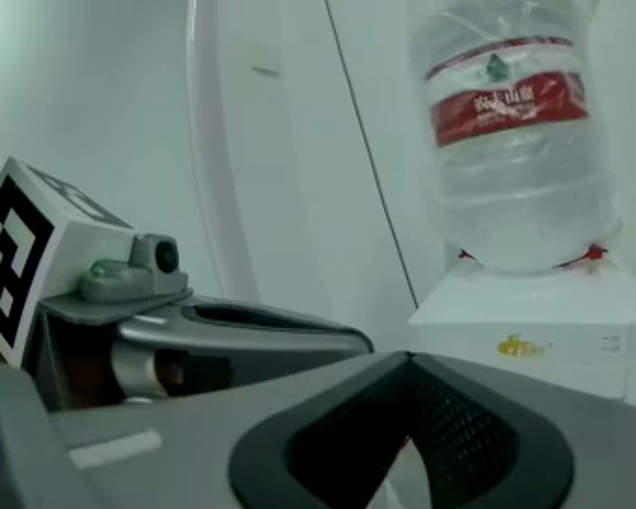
| measured depth of the red label at x=511, y=118 | 217 mm. |
| farther from viewpoint the spot at pixel x=616, y=86 vs the spot at pixel x=252, y=245 | The spot at pixel x=252, y=245. |
| the spot at pixel x=485, y=94 depth value | 227 mm. |
| depth reading for the spot at pixel x=452, y=64 | 245 mm. |
| depth of the spot at pixel x=347, y=151 | 661 mm. |
| the spot at pixel x=161, y=103 z-depth | 596 mm. |
| the spot at pixel x=293, y=297 distance from viewpoint | 775 mm. |
